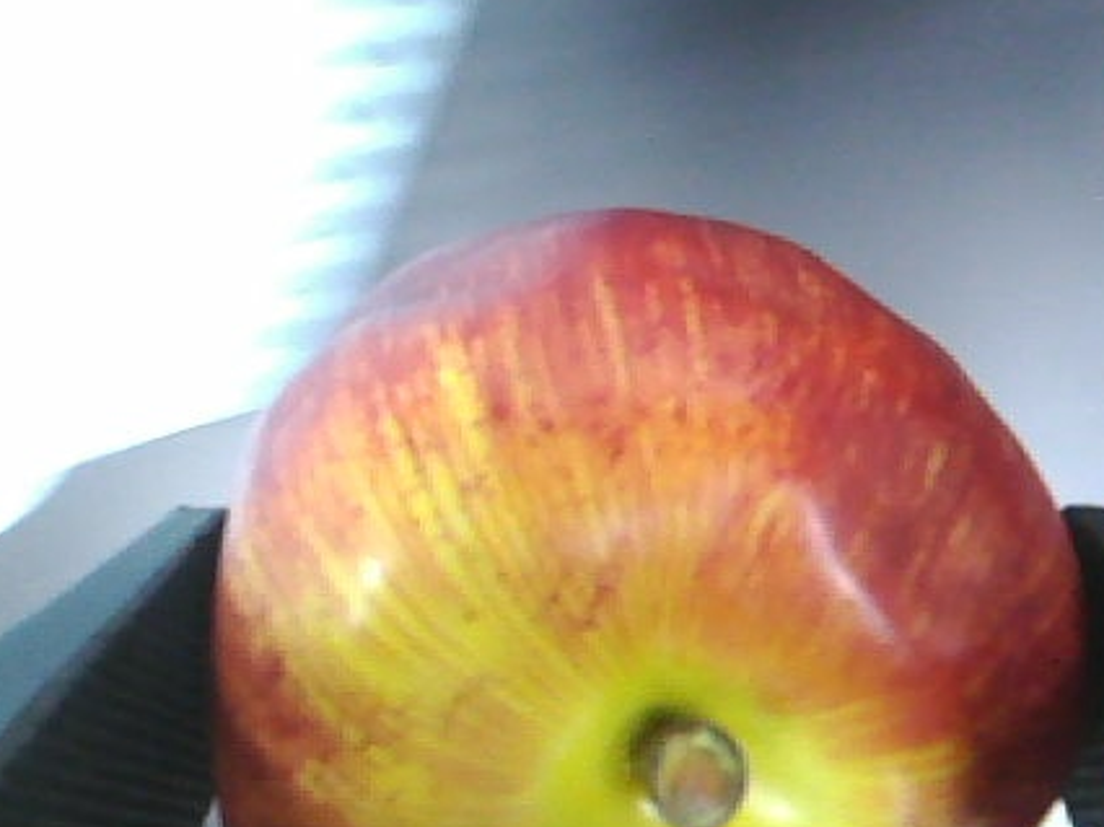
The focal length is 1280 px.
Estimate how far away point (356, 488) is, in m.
0.100
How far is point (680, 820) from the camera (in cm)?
9.7
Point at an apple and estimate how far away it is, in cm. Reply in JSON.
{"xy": [649, 610], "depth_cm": 9.5}
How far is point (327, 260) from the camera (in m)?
0.295
